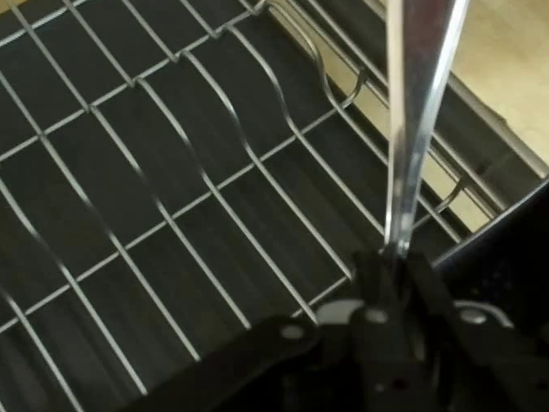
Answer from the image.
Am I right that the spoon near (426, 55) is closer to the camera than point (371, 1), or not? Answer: Yes.
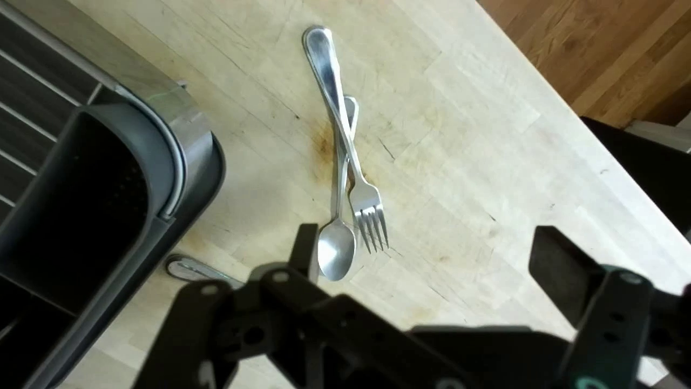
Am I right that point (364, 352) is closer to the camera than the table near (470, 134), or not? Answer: Yes.
